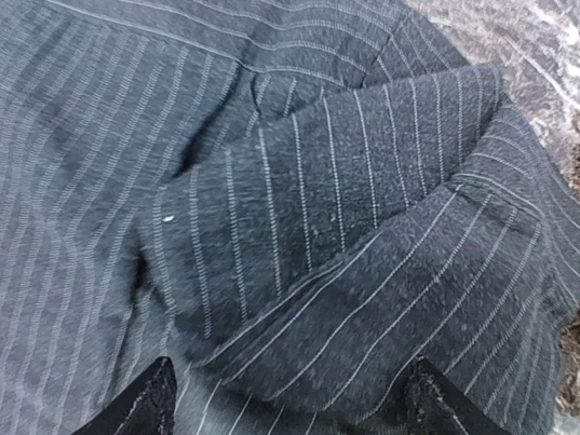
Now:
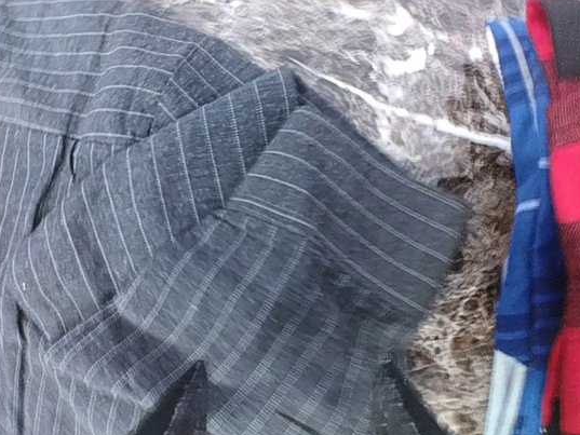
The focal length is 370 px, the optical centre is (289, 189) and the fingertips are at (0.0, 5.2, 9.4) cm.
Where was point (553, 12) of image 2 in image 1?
out of view
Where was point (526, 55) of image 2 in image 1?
out of view
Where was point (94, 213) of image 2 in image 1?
[304, 150]
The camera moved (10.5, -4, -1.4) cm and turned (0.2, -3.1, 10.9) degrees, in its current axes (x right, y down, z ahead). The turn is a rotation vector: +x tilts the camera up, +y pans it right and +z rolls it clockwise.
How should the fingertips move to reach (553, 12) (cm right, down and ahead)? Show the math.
Same point in image 1: out of view, so can't triangulate
Depth ≈ 10.8 cm
Right of the camera ≈ 10.4 cm
Down from the camera ≈ -7.0 cm
From the fingertips = (right, down, depth) - fingertips = (10.4, -7.0, 10.8) - (0.0, 5.2, 9.4) = (10.4, -12.2, 1.4) cm
Would the fingertips close on that exact spot? no
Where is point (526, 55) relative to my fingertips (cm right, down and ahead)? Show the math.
Same point in image 1: out of view, so can't triangulate
Depth ≈ 13.6 cm
Right of the camera ≈ 10.7 cm
Down from the camera ≈ -6.0 cm
From the fingertips = (right, down, depth) - fingertips = (10.7, -6.0, 13.6) - (0.0, 5.2, 9.4) = (10.7, -11.2, 4.2) cm
Would the fingertips close on that exact spot? no
